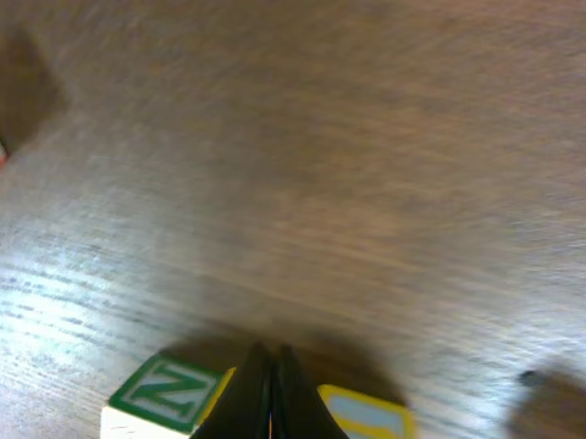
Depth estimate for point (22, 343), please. About 155 mm.
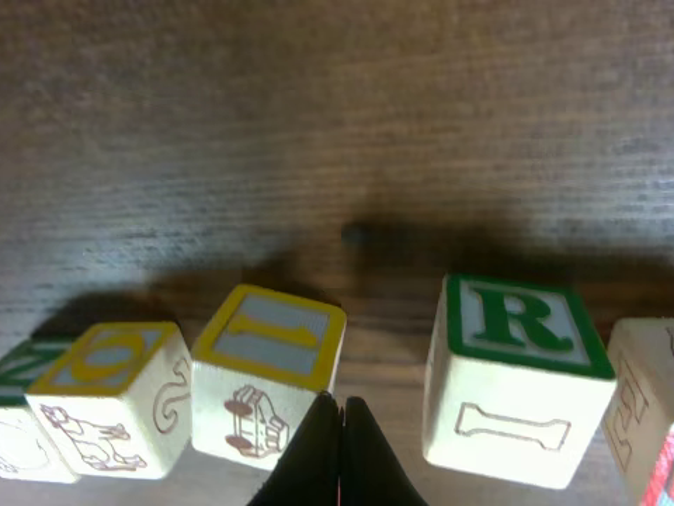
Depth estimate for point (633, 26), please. About 78 mm.
